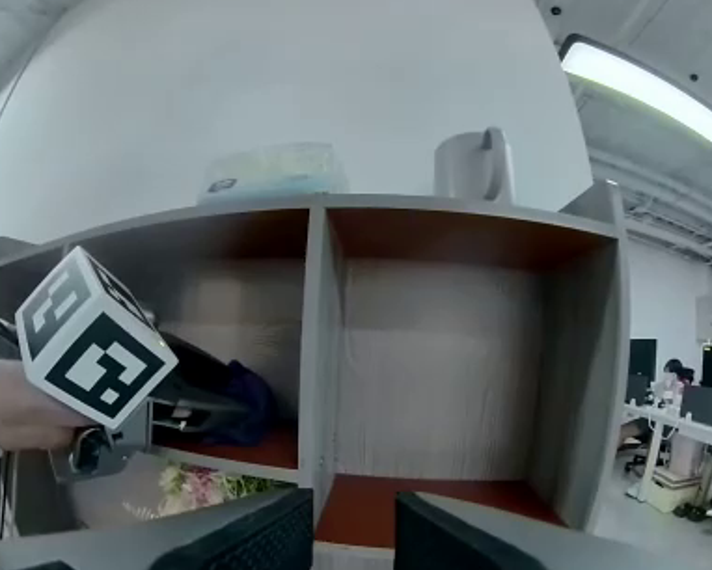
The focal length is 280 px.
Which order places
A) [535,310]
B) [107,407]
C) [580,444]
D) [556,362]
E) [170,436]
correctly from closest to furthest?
1. [107,407]
2. [580,444]
3. [170,436]
4. [556,362]
5. [535,310]

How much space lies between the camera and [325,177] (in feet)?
0.738

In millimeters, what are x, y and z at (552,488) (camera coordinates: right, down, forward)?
(209, 200, 204)

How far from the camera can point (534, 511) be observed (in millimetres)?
195

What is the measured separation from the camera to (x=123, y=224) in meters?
0.241

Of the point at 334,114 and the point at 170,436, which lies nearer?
the point at 170,436

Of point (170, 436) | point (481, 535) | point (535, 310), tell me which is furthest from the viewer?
point (535, 310)

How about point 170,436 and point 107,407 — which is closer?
point 107,407

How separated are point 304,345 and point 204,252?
22.0 centimetres

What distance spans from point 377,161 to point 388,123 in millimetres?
66

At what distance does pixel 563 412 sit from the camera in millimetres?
225

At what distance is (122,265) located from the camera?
0.334 metres

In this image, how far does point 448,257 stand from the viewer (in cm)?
31.2

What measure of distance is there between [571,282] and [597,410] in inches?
5.21

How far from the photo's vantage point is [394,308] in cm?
32.5

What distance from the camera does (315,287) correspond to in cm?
20.5

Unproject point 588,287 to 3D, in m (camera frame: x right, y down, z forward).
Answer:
(0.218, -0.008, 0.225)

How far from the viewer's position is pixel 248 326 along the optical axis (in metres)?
0.347

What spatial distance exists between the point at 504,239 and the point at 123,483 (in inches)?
25.47

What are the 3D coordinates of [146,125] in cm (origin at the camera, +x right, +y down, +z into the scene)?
(-37.7, -31.3, 43.9)

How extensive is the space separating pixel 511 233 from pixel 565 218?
1.80 inches

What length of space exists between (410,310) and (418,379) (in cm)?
8.1

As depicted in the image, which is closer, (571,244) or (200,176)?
(571,244)
